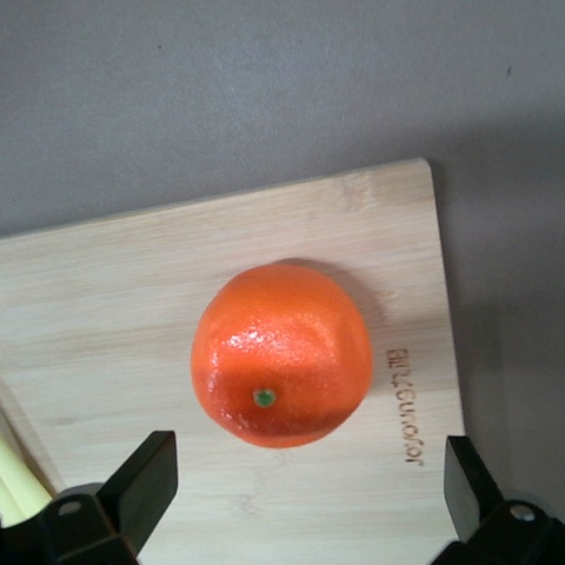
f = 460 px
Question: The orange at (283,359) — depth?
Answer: 16.6 centimetres.

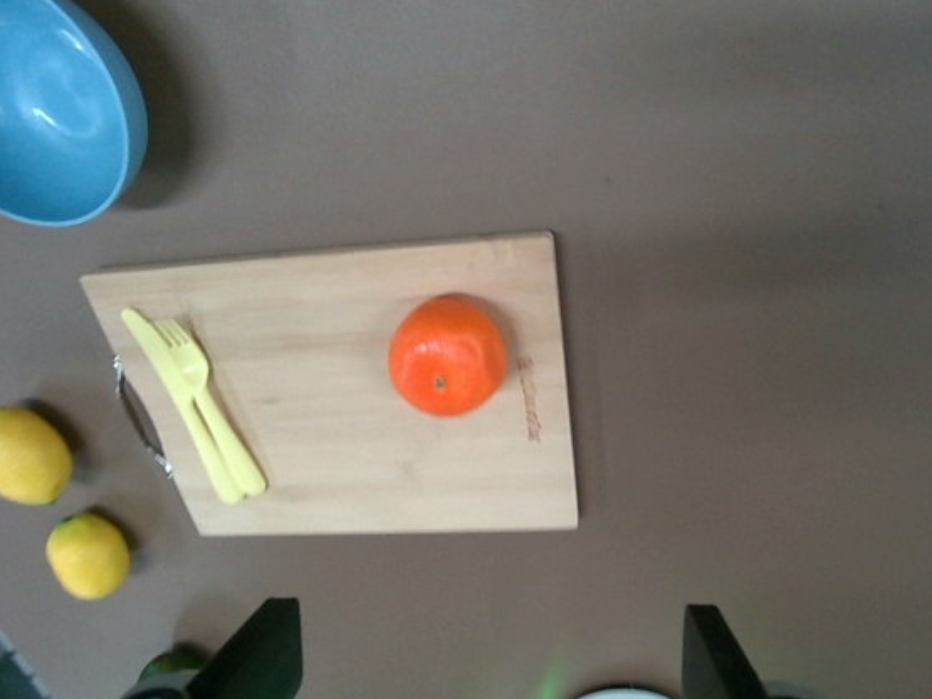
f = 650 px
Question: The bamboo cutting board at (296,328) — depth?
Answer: 45.7 centimetres.

